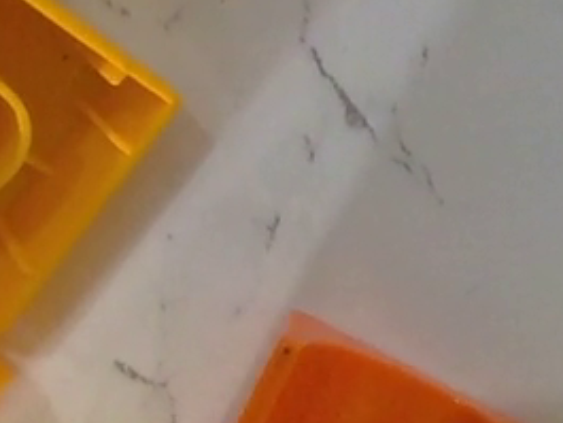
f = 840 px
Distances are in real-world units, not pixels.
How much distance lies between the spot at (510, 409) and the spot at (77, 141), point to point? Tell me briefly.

About 56 mm.

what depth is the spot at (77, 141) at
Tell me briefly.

Somewhere near 87 mm.

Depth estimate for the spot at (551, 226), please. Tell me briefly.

Looks like 94 mm.

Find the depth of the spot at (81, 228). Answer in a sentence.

I'd estimate 89 mm.

